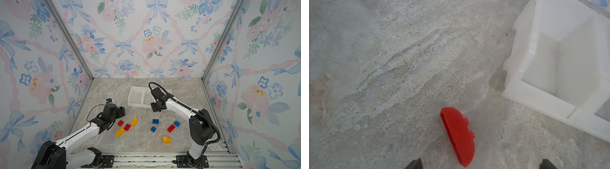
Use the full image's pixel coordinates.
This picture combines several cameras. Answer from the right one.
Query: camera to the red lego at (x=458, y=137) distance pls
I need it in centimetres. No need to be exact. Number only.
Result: 16
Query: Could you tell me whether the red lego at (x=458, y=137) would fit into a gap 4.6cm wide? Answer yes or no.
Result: Yes.
